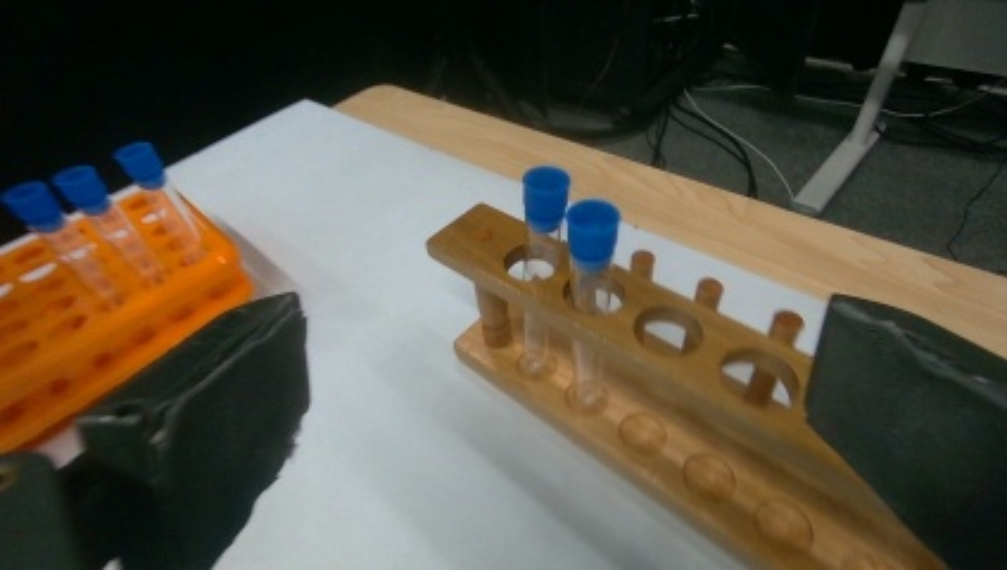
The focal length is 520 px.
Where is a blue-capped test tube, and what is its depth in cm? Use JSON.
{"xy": [79, 184], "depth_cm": 23.4}
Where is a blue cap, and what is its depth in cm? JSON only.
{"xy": [547, 181], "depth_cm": 17.4}
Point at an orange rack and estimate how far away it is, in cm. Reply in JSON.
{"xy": [79, 345], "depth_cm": 25.5}
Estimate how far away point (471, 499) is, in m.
0.227
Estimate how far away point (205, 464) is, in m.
0.062
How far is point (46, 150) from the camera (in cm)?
77.3
